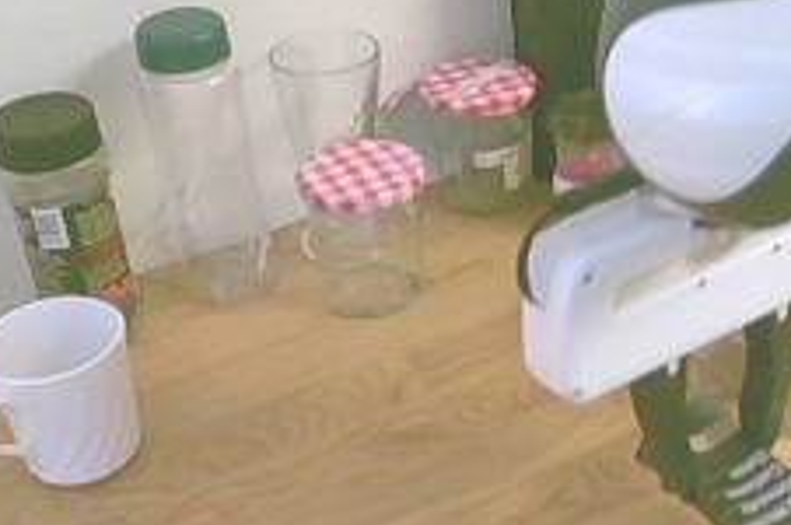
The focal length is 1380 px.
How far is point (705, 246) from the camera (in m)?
0.613
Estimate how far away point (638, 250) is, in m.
0.588
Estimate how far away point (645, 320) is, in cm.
60.9
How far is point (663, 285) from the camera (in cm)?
60.9
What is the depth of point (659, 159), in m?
0.451
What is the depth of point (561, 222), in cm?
57.5
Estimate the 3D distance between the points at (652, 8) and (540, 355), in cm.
20.7
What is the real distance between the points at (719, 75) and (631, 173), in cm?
17.1
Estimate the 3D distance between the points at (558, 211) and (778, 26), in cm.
18.0
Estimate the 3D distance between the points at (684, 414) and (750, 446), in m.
0.076
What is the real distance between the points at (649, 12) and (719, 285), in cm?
21.2
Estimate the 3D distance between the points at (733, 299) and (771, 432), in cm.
10.1
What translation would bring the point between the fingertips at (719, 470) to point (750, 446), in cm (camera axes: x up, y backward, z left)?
1.2, -0.6, -1.8
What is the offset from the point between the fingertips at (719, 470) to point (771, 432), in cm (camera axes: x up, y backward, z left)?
2.0, 1.0, -2.5
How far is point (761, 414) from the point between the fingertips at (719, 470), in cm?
3.8
